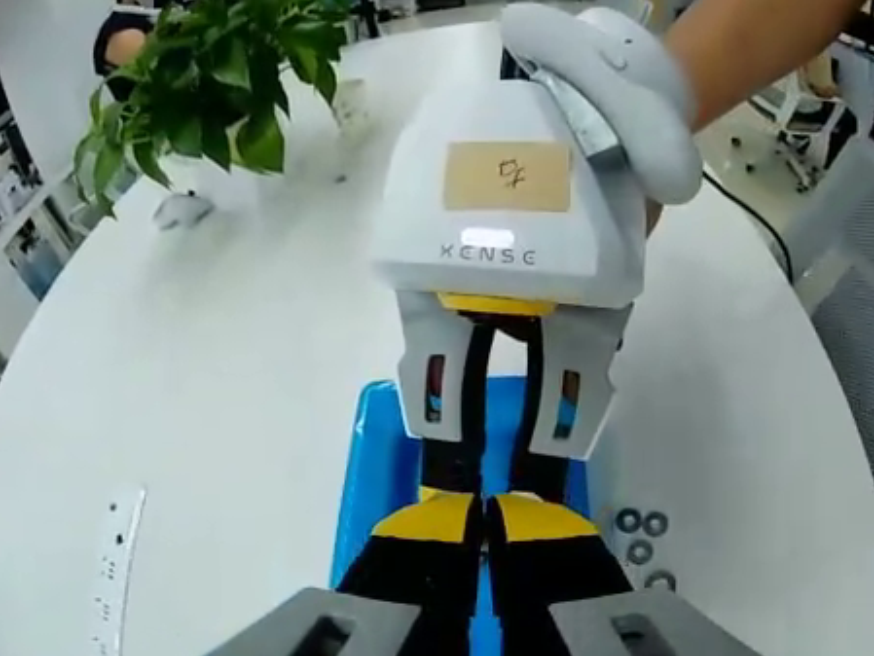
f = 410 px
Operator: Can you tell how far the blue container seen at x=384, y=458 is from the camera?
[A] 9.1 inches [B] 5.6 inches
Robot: A
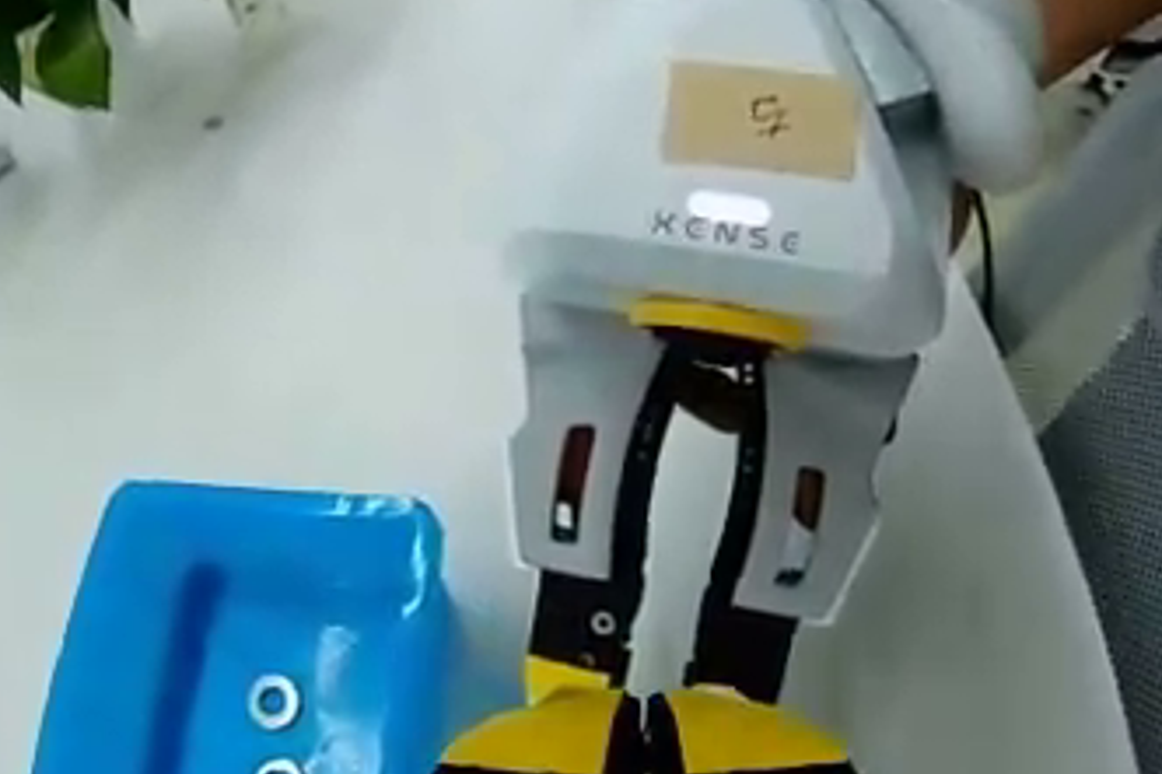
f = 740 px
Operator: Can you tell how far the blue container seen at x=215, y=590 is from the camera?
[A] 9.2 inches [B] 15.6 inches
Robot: A
